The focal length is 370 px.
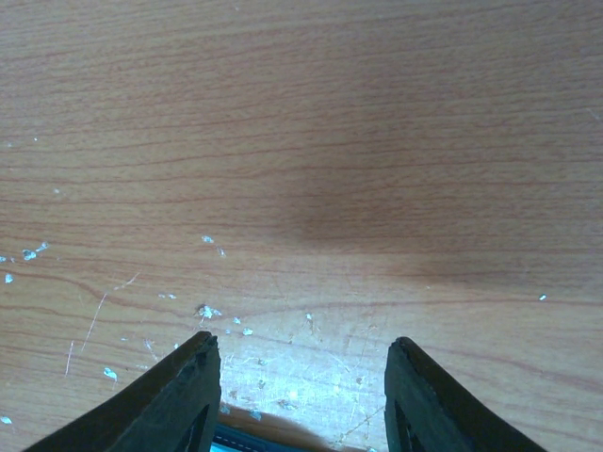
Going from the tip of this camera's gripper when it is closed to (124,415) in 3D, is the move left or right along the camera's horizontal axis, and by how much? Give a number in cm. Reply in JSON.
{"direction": "left", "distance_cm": 2.8}

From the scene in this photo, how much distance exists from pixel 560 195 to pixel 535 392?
0.062m

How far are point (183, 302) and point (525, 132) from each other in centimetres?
12.6

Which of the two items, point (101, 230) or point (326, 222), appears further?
point (101, 230)

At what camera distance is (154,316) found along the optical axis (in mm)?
142

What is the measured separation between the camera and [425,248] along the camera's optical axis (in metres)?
0.115

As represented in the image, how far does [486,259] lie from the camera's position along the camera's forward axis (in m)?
0.112

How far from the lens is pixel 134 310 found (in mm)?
144

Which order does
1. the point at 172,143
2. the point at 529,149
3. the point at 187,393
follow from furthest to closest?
1. the point at 172,143
2. the point at 529,149
3. the point at 187,393

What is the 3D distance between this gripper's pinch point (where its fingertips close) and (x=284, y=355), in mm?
41

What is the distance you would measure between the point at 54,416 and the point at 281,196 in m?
0.147

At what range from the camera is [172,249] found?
13.5 centimetres

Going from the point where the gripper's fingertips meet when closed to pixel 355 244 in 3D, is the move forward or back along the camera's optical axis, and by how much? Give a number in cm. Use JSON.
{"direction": "forward", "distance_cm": 2.4}

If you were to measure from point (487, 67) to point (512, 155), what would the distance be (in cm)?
2.6

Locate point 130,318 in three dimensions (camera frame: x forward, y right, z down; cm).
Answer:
(14.5, -6.8, 3.7)

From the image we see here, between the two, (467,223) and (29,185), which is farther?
(29,185)

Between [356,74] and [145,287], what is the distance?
10.8 centimetres

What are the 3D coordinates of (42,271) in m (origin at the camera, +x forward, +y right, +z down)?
(0.151, -0.107, 0.020)

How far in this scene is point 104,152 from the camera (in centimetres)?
13.5

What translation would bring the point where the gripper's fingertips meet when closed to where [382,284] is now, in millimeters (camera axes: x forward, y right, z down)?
(25, 25, -13)

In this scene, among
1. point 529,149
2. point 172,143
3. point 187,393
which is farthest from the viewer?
point 172,143

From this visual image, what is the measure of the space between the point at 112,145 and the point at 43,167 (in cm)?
3.3

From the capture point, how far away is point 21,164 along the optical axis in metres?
0.144

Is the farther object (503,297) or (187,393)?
(503,297)

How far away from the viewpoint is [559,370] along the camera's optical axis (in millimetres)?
113

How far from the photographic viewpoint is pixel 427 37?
10.5 centimetres

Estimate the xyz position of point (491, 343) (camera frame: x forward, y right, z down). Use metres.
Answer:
(0.116, 0.060, 0.038)
